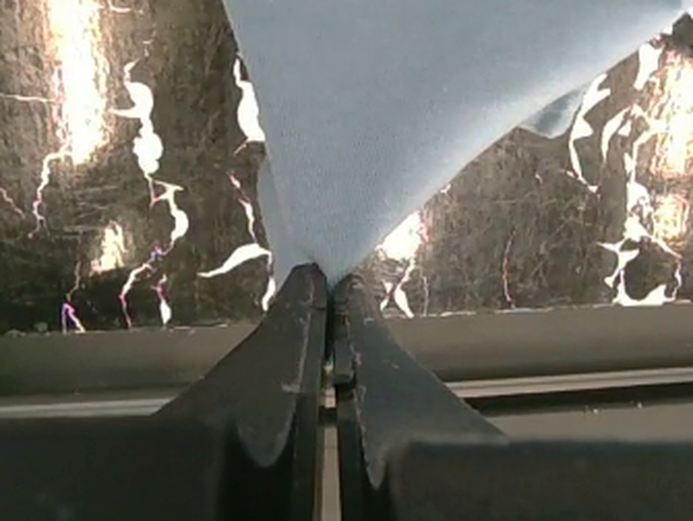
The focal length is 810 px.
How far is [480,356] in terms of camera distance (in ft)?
0.97

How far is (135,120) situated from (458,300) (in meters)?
0.12

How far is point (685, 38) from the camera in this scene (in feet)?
0.81

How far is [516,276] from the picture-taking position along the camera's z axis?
280 millimetres

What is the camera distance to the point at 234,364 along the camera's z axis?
9.7 cm

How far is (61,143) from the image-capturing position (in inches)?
9.44

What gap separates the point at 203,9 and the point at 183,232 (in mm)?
72

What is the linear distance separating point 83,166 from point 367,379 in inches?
6.99

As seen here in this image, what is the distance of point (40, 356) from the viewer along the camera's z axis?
27.4cm

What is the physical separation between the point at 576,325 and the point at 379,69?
0.14 metres

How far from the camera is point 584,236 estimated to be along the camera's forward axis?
276 mm

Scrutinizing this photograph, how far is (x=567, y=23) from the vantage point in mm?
210

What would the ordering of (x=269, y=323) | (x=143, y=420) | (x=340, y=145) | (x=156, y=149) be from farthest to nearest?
1. (x=156, y=149)
2. (x=340, y=145)
3. (x=269, y=323)
4. (x=143, y=420)

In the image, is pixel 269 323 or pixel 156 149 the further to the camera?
pixel 156 149

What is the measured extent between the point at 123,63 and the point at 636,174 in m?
0.17

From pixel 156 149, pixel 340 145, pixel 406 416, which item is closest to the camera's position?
pixel 406 416

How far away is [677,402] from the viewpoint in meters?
0.31

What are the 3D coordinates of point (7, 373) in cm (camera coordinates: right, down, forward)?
(-11.5, 3.8, 27.7)

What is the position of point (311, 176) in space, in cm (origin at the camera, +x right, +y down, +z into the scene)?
(-0.8, -1.9, 17.9)

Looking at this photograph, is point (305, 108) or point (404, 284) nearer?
point (305, 108)

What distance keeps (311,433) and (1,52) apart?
0.19 metres

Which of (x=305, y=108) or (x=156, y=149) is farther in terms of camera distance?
(x=156, y=149)

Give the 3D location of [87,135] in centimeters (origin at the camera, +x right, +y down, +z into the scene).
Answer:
(-7.8, -3.8, 24.0)
